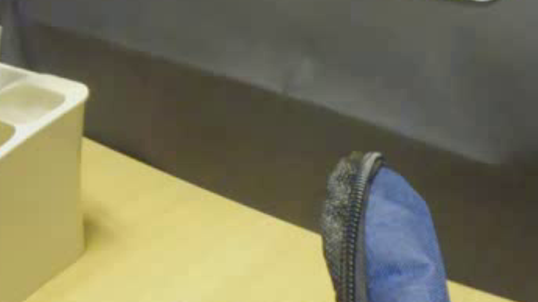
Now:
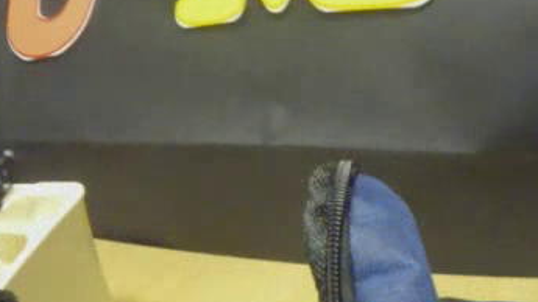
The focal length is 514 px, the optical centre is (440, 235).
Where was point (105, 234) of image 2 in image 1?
[95, 135]
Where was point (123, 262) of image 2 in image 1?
[105, 169]
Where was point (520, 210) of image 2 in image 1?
[511, 230]
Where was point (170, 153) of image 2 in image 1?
[187, 79]
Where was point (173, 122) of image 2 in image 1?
[200, 49]
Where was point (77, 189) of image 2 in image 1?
[81, 91]
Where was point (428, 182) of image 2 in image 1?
[440, 181]
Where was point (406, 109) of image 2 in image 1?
[434, 100]
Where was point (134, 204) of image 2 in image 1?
[135, 115]
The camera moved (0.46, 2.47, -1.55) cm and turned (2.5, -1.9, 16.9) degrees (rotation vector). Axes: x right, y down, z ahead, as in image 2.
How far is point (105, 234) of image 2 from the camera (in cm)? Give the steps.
In image 1: (95, 135)
Lens distortion: too large to triangulate
Depth ≈ 72.3 cm
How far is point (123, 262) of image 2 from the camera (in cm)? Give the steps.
In image 1: (105, 169)
Lens distortion: too large to triangulate
Depth ≈ 64.7 cm
